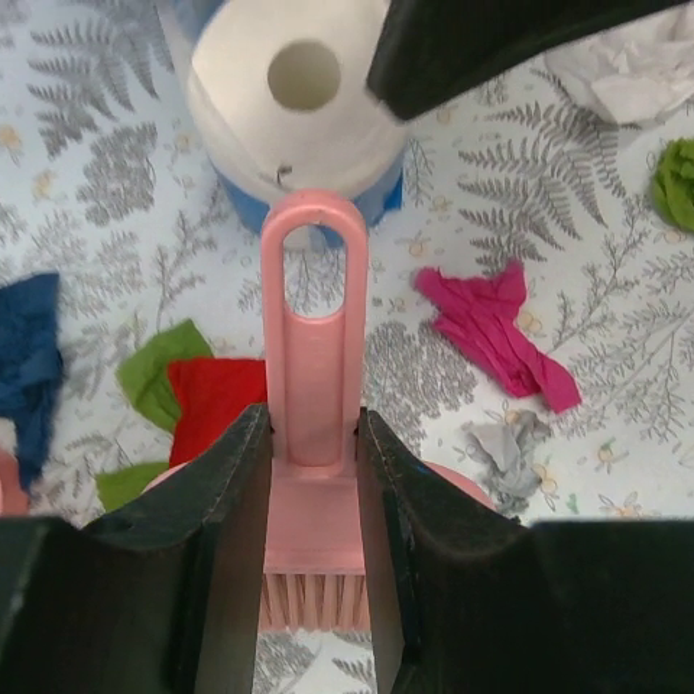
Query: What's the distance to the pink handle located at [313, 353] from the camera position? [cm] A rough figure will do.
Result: 13 cm
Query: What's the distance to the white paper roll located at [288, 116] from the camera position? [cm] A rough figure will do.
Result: 26 cm
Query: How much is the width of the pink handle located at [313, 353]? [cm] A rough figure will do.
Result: 2 cm
